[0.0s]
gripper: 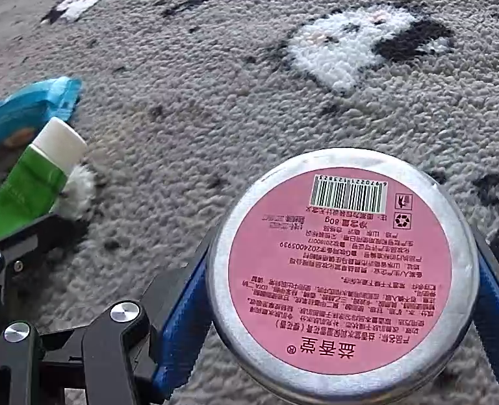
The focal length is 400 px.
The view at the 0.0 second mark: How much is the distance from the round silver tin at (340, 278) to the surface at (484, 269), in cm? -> 3.7
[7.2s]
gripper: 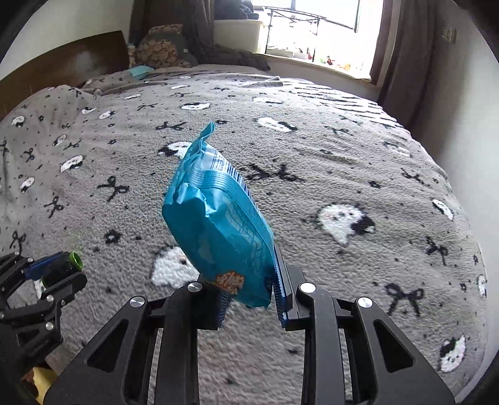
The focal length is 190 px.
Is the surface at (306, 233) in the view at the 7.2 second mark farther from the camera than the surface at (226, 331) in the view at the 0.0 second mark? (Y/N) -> Y
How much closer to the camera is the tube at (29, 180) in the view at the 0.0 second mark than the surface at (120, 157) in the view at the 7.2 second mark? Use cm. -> 14.2
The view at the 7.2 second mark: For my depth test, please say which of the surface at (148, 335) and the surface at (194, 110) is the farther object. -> surface at (194, 110)
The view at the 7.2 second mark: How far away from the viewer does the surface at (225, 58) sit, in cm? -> 113.2
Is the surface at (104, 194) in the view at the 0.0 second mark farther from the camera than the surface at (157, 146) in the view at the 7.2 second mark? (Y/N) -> N
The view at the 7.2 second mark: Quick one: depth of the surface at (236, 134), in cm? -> 38.8
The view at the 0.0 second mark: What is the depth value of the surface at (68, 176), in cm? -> 19.9
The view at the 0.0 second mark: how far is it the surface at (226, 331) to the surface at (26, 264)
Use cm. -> 12.7
